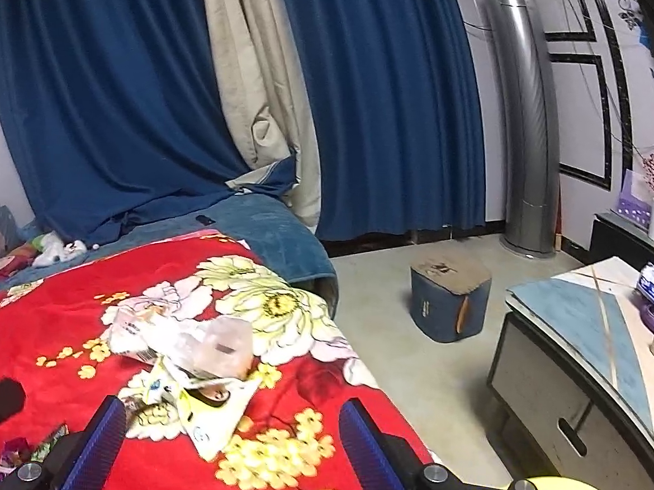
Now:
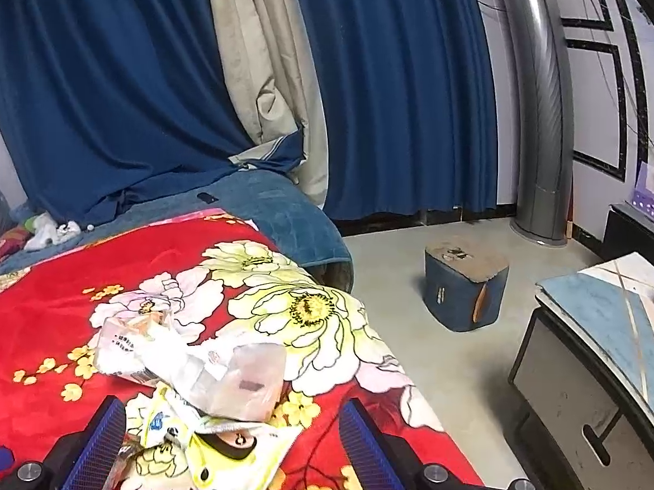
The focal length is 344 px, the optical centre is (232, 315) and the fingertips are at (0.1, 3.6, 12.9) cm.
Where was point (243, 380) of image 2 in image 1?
[218, 344]
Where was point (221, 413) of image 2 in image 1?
[202, 367]
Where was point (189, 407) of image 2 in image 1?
[180, 371]
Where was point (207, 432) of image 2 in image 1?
[193, 388]
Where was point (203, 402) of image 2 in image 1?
[189, 360]
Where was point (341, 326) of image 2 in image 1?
[303, 316]
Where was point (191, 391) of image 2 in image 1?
[181, 353]
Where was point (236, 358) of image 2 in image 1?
[213, 326]
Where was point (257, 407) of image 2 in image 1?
[230, 368]
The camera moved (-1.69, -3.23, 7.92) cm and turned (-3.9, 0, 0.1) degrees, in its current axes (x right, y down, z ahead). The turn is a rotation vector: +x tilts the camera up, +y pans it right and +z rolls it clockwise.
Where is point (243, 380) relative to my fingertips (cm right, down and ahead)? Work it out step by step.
Match in image 1: (218, 344)
Lens distortion: small
Corrected for the turn = (218, 344) rotated by (3.9, 0, -0.1) degrees = (218, 321)
Disparity in y = 321 - 380 = -59 px
Pixels from centre = 321 - 315 = 6 px
Depth = (focal length · move down - pixels from centre · move ahead) / disparity = (344 · (-3.23) - 6 · 7.92) / (-59) = (-1111.12 - 47.52) / (-59) = -1158.64 / (-59) = 19.6 cm
Right of the camera = (x - centre x) · depth / focal length = (243 - 232) · 19.6 / 344 = 0.6 cm
Down from the camera = (y - centre y) · depth / focal length = (380 - 315) · 19.6 / 344 = 3.7 cm
From the fingertips = (right, down, depth) - fingertips = (0.6, 3.7, 19.6) - (0.1, 3.6, 12.9) = (0.5, 0.1, 6.7) cm
If I closed now, would that point be between the fingertips? no
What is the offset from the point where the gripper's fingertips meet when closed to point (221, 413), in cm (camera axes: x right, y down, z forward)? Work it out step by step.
Match in image 1: (202, 367)
Lens distortion: small
Corrected for the turn = (202, 367) rotated by (3.9, 0, -0.1) degrees = (202, 343)
Disparity in y = 343 - 413 = -70 px
Pixels from centre = 343 - 315 = 28 px
Depth = (focal length · move down - pixels from centre · move ahead) / disparity = (344 · (-3.23) - 28 · 7.92) / (-70) = (-1111.12 - 221.76) / (-70) = -1332.88 / (-70) = 19.0 cm
Right of the camera ≈ -0.6 cm
Down from the camera ≈ 5.6 cm
From the fingertips = (right, down, depth) - fingertips = (-0.6, 5.6, 19.0) - (0.1, 3.6, 12.9) = (-0.7, 2.0, 6.1) cm
If I closed now, would that point be between the fingertips? no
